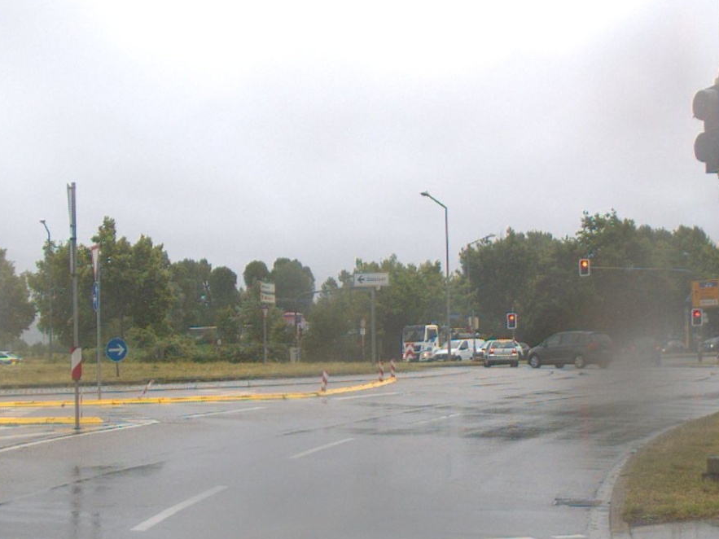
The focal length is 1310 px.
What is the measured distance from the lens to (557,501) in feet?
41.2

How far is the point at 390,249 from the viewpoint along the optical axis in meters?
45.5

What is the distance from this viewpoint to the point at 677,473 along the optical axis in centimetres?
1340

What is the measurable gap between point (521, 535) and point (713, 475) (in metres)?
3.36

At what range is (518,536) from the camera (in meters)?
10.1

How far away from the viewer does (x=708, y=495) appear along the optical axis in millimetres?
11771

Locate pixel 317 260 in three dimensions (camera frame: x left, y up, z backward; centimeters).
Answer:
(145, 28, -4583)

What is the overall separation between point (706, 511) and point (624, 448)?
20.7 ft

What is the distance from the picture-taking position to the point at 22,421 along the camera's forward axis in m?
21.5

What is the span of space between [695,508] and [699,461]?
359 cm

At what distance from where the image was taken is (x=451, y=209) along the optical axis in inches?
1795

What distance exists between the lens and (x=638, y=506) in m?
11.2

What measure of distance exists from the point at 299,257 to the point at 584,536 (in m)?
35.4

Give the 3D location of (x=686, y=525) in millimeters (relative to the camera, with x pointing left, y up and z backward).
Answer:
(-2709, -2029, -10956)

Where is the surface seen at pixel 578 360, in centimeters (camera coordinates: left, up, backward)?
(-1000, -397, -6058)

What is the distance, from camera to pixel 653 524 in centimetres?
1063

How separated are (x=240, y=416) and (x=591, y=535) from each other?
13404 millimetres

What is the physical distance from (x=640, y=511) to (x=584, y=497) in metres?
1.47
